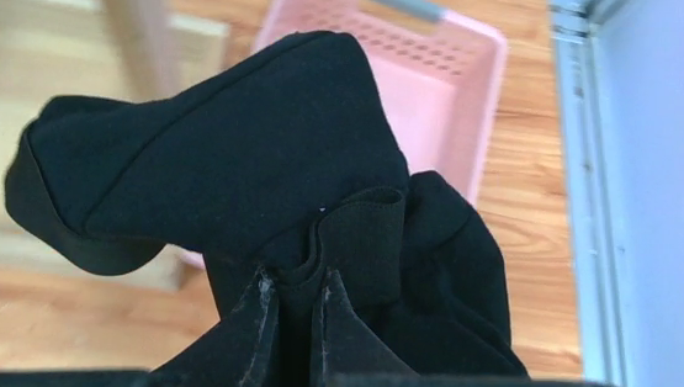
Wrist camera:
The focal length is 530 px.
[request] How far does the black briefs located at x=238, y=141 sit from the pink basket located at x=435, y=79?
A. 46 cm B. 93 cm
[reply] A.
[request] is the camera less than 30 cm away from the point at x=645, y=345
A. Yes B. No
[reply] B.
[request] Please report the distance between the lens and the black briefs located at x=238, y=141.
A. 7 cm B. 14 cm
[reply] B.
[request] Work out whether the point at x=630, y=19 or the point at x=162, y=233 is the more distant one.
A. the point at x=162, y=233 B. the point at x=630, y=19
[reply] B.
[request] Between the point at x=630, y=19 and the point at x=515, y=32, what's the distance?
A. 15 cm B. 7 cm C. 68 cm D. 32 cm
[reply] A.
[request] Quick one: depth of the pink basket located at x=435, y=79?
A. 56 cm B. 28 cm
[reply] A.
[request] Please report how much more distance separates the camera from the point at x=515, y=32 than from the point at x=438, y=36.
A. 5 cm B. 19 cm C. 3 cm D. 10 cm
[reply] D.
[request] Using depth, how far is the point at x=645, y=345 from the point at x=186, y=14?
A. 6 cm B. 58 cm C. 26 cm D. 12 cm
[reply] B.
